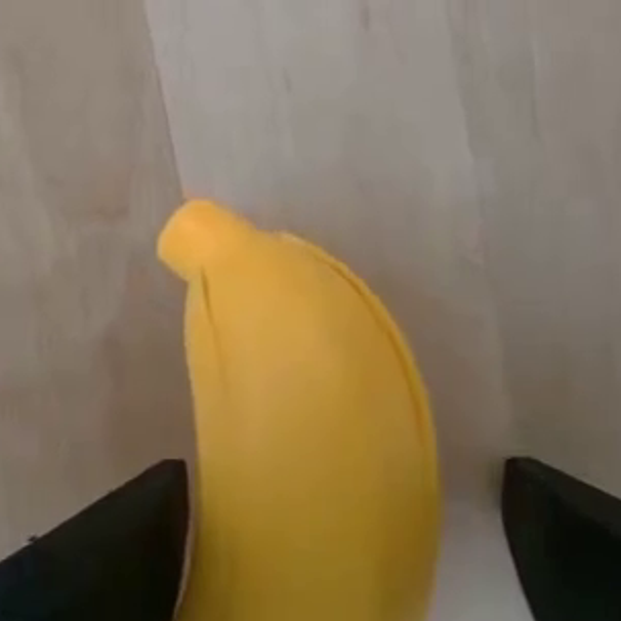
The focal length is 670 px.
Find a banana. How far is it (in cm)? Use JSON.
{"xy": [314, 525], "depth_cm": 9.3}
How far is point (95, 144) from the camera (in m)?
0.112
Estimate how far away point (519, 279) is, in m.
0.108
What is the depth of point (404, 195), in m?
0.108
